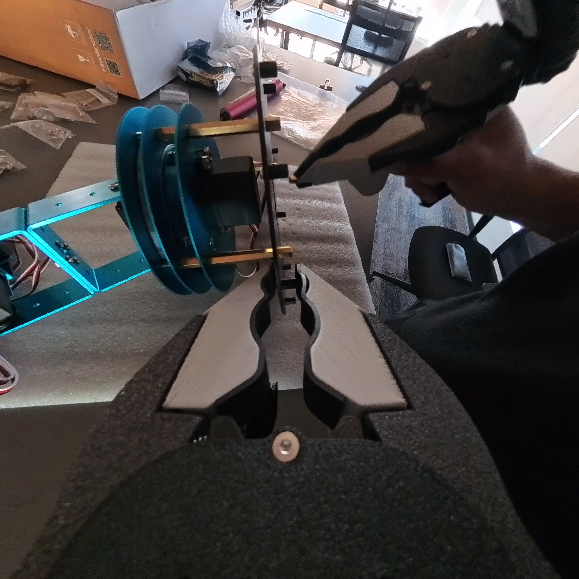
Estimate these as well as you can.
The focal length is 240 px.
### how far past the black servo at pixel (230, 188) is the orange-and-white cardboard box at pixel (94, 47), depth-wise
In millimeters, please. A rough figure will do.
About 156 millimetres

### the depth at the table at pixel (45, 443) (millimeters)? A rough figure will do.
About 147 millimetres

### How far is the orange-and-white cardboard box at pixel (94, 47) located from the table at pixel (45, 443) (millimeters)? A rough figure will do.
About 439 millimetres

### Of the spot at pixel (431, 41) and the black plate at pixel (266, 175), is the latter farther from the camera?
No

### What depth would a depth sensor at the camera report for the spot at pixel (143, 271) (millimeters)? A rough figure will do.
About 174 millimetres

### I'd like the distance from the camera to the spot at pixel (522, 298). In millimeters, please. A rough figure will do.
About 193 millimetres

